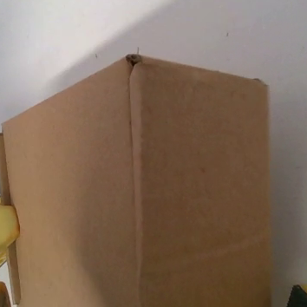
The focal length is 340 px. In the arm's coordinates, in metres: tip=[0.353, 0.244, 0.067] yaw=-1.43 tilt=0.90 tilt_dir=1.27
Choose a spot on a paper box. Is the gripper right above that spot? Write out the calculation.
Paper box: pixel (197, 210)
Where the gripper would land: (150, 303)
Offset right in the picture: about 0.018 m
Offset up in the picture: about 0.030 m
Picture right, in the arm's axes = (cos(yaw), sin(yaw)) = (cos(-1.43), sin(-1.43)) = (0.140, -0.990)
Picture up, in the arm's axes = (-sin(yaw), cos(yaw)) = (0.990, 0.140)
Move = offset right * picture right + offset up * picture up = 0.018 * (0.140, -0.990) + 0.030 * (0.990, 0.140) = (0.032, -0.014) m
Goal = tip + move = (0.353, 0.244) + (0.032, -0.014) = (0.385, 0.230) m
Distance to move = sqrt(0.032^2 + (-0.014)^2) = 0.035 m
Lined up (within 0.02 m)? 0.035 >= 0.02, so no
